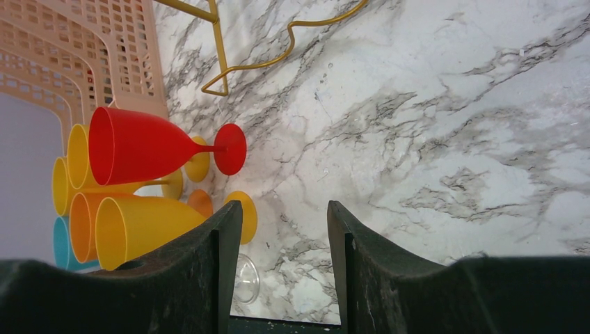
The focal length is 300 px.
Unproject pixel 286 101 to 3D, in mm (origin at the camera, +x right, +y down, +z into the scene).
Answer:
(-13, -82, 368)

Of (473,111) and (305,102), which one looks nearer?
(473,111)

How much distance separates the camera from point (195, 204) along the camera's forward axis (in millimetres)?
486

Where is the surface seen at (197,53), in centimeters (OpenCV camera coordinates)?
(-16.3, -18.9, 49.4)

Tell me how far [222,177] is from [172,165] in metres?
0.110

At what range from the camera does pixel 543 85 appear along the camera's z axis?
212mm

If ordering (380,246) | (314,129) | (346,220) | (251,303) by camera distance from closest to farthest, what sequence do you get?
1. (380,246)
2. (346,220)
3. (314,129)
4. (251,303)

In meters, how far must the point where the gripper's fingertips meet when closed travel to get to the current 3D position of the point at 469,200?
0.172

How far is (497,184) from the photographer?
230 millimetres

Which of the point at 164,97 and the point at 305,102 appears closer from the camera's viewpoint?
the point at 305,102

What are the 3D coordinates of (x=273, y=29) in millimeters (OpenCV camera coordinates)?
(-30, -177, 383)

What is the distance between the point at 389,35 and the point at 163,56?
1.484 feet

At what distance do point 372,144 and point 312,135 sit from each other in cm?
7.5

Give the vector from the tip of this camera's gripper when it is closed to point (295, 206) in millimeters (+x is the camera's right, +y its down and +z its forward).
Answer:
(4, 26, 211)

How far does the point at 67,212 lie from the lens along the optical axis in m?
0.406

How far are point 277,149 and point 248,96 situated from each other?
0.091 m

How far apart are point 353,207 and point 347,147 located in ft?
0.201

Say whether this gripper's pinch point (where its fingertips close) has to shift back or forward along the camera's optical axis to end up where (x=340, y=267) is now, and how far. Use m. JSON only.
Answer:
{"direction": "back", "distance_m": 0.039}

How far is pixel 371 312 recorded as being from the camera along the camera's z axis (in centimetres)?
6.5

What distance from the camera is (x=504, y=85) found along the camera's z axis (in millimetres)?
227

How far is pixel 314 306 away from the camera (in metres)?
0.343

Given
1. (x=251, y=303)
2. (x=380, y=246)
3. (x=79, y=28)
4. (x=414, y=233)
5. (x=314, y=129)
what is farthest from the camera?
(x=79, y=28)

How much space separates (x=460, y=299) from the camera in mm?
35

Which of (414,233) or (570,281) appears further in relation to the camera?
(414,233)

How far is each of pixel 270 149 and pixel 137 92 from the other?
1.001 ft

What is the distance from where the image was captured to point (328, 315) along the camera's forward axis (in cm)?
33.1

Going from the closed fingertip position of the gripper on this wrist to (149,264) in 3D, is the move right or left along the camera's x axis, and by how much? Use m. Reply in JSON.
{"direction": "left", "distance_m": 0.031}
